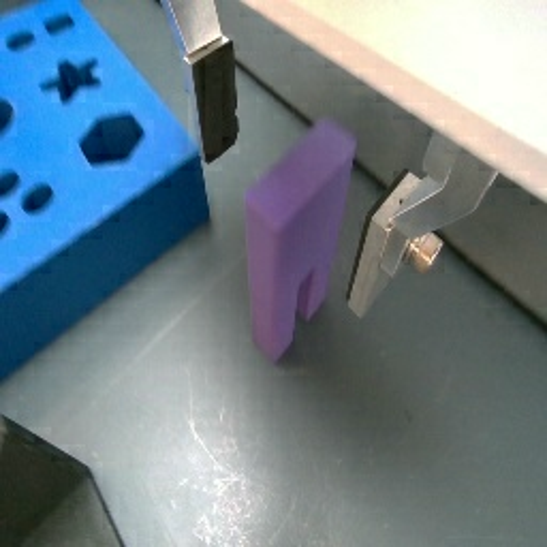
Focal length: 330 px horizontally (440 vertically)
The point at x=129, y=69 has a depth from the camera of 25.9 centimeters.
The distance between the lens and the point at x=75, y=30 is 28.5 centimeters.
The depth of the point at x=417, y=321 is 22.2 centimeters.
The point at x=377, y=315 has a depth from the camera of 22.4 centimeters.
